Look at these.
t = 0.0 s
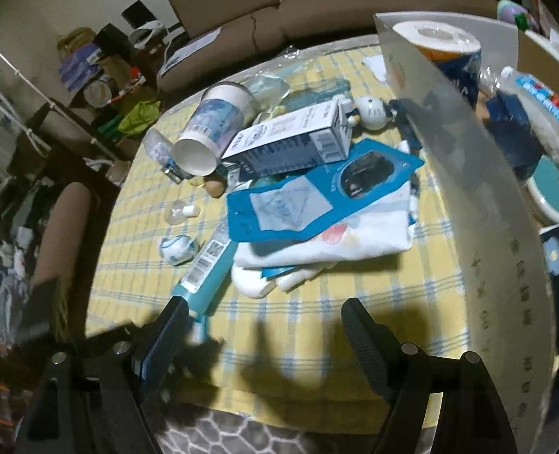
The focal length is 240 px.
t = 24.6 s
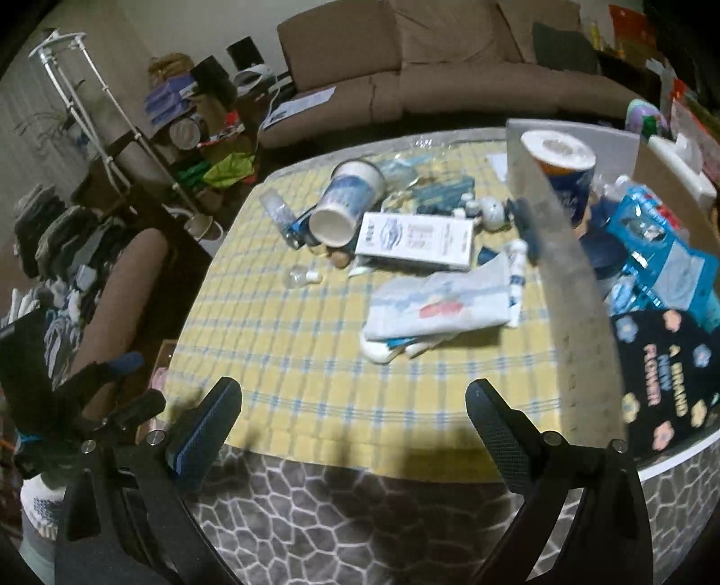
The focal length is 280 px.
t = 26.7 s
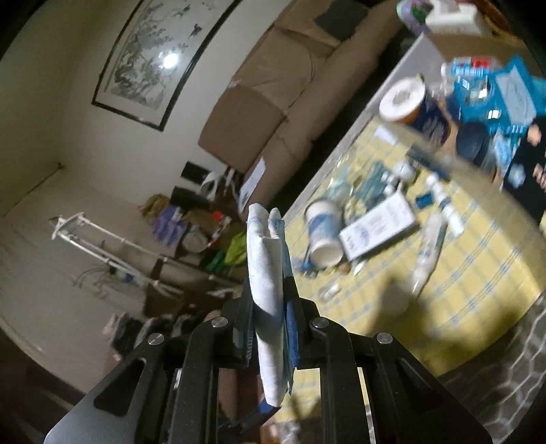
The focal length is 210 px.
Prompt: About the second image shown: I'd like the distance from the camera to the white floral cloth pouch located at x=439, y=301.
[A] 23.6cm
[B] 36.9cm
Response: A

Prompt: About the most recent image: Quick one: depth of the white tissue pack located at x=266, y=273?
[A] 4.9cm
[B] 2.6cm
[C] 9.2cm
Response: C

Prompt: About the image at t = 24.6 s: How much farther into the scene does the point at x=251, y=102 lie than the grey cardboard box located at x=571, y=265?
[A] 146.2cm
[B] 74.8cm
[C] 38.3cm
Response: B

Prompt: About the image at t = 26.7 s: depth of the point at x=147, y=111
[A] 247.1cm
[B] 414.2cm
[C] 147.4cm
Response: C

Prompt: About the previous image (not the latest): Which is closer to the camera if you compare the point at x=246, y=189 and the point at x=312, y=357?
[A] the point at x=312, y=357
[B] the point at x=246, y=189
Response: A

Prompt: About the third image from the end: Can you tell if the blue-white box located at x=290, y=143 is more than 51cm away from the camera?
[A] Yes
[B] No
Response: B

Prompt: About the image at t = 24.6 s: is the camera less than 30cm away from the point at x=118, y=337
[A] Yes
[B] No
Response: B

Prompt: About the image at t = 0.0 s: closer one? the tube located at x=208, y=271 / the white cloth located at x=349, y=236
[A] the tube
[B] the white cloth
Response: B

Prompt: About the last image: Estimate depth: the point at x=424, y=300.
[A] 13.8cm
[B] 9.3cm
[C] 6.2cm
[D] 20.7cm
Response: D

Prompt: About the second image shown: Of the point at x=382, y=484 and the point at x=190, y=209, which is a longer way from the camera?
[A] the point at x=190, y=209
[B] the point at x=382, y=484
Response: A

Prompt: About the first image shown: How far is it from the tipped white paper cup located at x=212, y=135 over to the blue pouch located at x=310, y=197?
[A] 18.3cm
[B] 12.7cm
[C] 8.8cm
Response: B

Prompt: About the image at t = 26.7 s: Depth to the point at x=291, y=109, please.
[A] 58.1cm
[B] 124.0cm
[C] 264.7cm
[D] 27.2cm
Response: B

